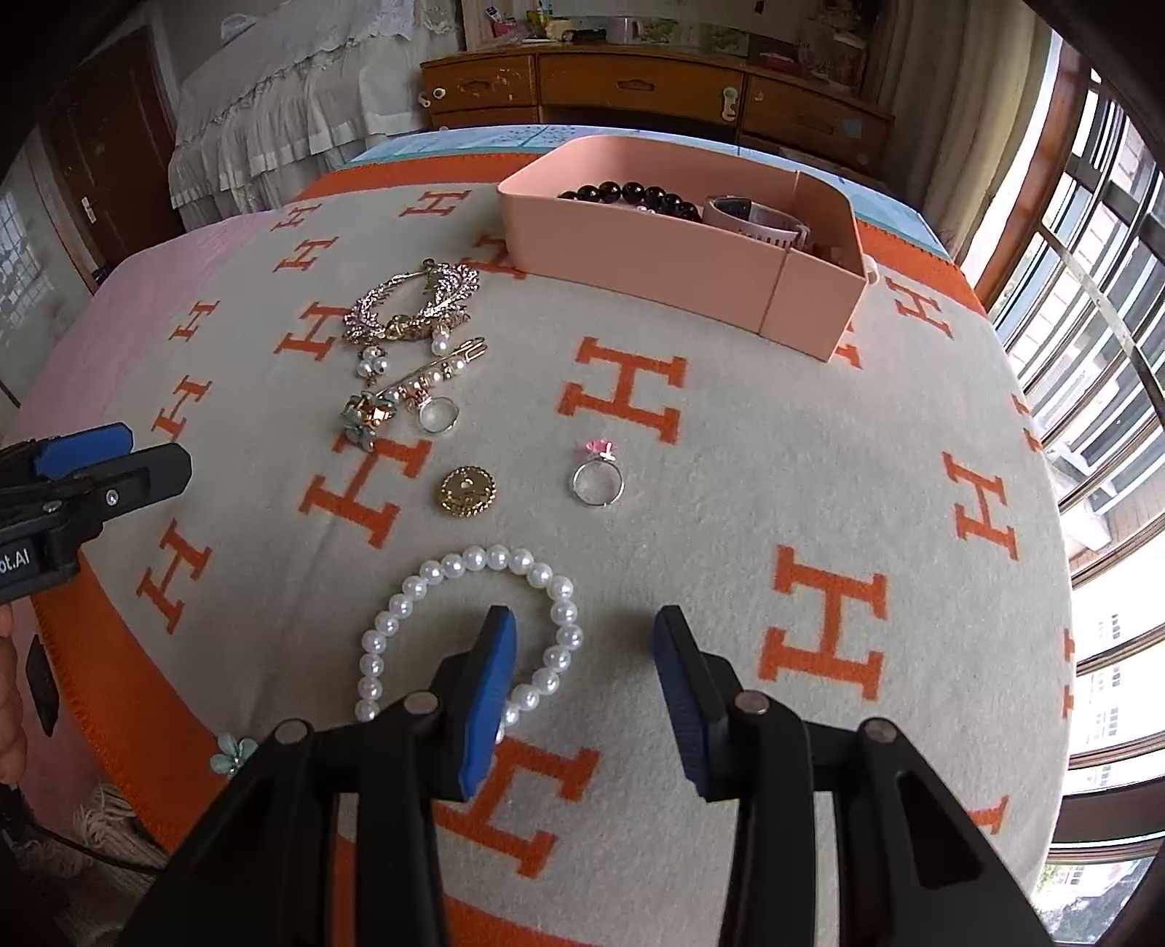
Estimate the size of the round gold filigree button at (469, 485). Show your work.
Physical size ~ 1.9 cm
Opposite edges: (454, 517), (479, 466)
Size in the image = sqrt((479 - 454)**2 + (517 - 466)**2) = 57 px
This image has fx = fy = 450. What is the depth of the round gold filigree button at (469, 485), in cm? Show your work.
Depth = focal length * physical size / size in the image = 450 * 1.9 / 57 = 15.0 cm
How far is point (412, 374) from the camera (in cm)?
17.4
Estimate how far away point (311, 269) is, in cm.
23.3
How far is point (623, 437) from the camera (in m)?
0.16
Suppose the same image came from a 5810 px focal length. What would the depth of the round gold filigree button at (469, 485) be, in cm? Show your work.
Depth = focal length * physical size / size in the image = 5810 * 1.9 / 57 = 193.7 cm
